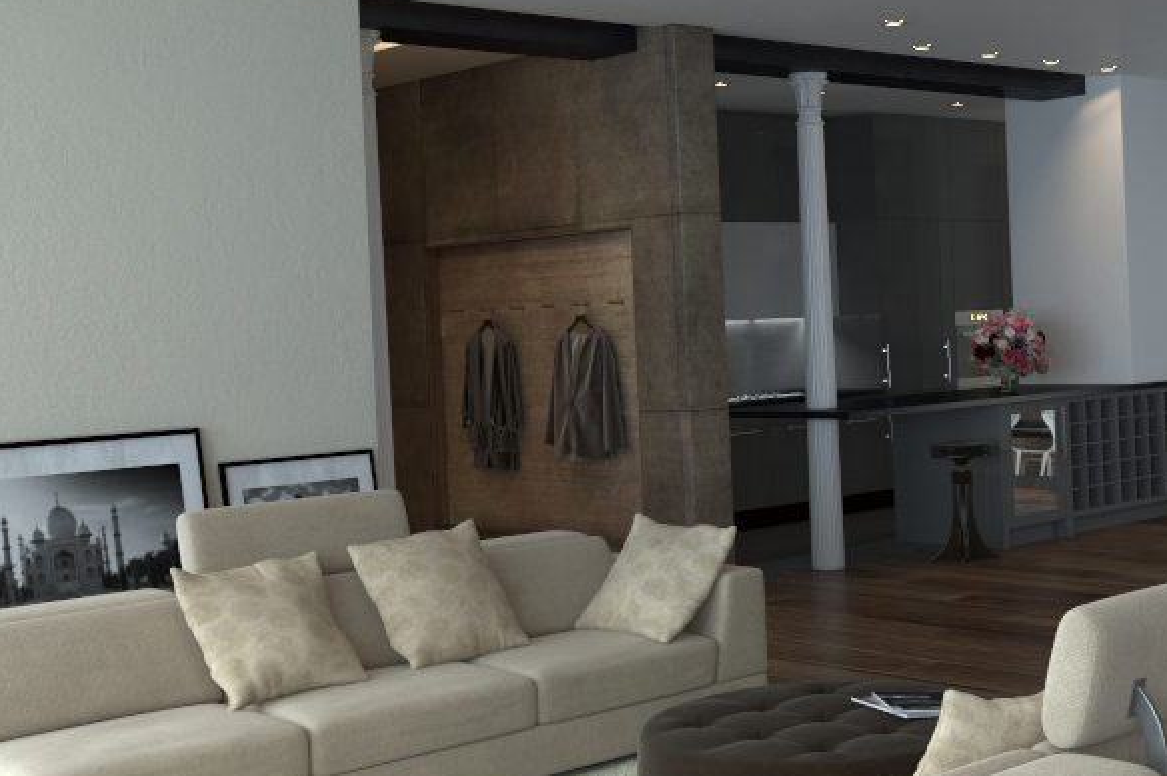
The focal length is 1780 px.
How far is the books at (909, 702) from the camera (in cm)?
503.3
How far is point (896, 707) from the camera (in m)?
5.012
